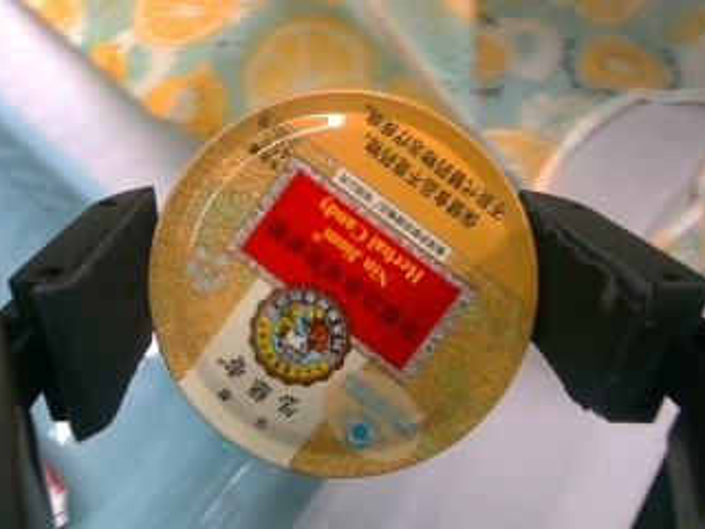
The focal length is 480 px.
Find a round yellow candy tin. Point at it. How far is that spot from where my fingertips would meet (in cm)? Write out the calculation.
Where the fingertips would meet: pixel (322, 243), depth ≈ 10.8 cm
Round yellow candy tin: pixel (342, 261), depth ≈ 7.8 cm
Forward = object depth − fingertip depth = 7.8 − 10.8 = -3.0 cm
Right of the fingertips ≈ 0.2 cm
Down from the fingertips ≈ 0.4 cm
Distance = √(forward² + right² + down²) = √((-3.0)² + 0.2² + 0.4²) = 3.0 cm
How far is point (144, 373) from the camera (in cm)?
19.3
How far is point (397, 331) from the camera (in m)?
0.078
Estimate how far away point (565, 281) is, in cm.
7.7
